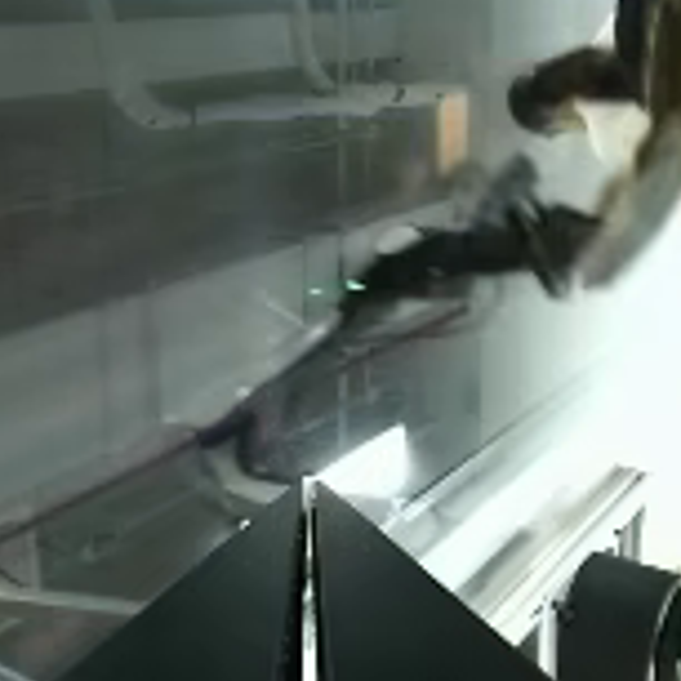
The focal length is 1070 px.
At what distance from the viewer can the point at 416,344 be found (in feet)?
1.926

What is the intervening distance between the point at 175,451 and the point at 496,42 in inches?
12.09

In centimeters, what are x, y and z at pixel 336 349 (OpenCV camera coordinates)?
(-0.2, 0.4, 51.8)

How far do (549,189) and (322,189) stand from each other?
0.858 feet

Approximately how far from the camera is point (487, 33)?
0.585 meters

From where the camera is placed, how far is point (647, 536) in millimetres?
985

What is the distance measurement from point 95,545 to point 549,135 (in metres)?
0.414

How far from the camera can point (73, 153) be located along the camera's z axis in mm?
358

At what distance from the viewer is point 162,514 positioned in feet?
1.416

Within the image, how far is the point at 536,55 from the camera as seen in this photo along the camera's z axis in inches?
25.24

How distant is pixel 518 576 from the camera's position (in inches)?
30.38

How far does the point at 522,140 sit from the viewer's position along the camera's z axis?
65.1 cm

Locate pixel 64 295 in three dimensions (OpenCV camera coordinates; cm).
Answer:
(-9.5, -1.5, 36.6)

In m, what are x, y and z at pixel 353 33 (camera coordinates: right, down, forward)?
(0.006, -0.138, 0.481)

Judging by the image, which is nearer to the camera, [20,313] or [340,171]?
[20,313]

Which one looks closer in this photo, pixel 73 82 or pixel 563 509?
pixel 73 82

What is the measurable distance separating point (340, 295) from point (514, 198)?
19.0 cm

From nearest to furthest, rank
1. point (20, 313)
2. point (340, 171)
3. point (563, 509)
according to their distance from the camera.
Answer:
point (20, 313) → point (340, 171) → point (563, 509)

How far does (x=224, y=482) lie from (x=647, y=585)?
445 mm

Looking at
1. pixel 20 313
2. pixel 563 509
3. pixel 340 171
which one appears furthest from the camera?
pixel 563 509

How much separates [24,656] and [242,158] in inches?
8.23

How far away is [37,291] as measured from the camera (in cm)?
35.6

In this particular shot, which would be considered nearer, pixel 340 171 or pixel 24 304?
pixel 24 304
